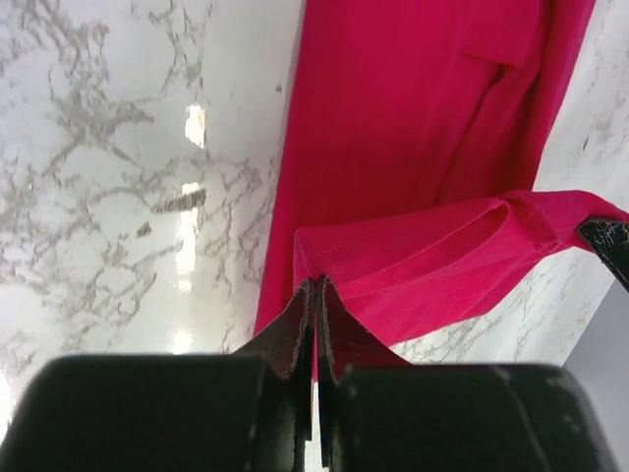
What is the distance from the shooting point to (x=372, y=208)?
0.775 feet

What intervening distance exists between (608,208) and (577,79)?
12.2 cm

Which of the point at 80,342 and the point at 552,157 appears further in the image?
the point at 552,157

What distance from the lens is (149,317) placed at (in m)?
0.202

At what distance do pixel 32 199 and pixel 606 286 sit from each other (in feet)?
2.243

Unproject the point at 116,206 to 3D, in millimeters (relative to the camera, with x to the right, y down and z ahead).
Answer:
(-90, -14, 168)

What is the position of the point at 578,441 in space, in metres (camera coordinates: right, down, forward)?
(0.020, 0.016, 0.029)

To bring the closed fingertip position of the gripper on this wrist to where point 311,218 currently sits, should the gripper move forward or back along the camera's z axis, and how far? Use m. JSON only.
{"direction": "forward", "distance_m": 0.069}

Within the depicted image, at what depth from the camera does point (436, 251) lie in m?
0.177

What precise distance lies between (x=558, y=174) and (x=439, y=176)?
0.559 ft

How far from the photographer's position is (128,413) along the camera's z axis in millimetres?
31

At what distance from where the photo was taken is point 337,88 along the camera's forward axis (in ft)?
0.623

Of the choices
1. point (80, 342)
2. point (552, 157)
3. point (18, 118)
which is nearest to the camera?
point (18, 118)

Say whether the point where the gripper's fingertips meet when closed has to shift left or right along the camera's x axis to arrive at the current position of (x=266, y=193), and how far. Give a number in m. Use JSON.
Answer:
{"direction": "left", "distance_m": 0.026}

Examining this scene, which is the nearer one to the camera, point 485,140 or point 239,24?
point 239,24

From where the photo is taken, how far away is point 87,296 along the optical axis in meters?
0.180

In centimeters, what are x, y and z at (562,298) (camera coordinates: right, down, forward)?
(31.4, 7.9, 49.3)

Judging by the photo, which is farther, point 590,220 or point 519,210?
point 590,220

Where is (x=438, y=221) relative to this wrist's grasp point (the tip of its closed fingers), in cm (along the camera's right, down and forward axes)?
(5.6, -2.6, 2.8)

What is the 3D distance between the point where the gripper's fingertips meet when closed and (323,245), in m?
0.020

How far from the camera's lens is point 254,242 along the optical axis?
0.214 meters

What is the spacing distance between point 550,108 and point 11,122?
29.3cm

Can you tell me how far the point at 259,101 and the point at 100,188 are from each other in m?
0.080

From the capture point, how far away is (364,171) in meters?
0.221

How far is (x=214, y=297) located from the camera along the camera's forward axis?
8.56 inches

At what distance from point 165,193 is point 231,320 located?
0.296ft

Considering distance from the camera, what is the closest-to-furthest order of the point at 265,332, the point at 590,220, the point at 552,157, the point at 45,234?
the point at 265,332 < the point at 45,234 < the point at 590,220 < the point at 552,157
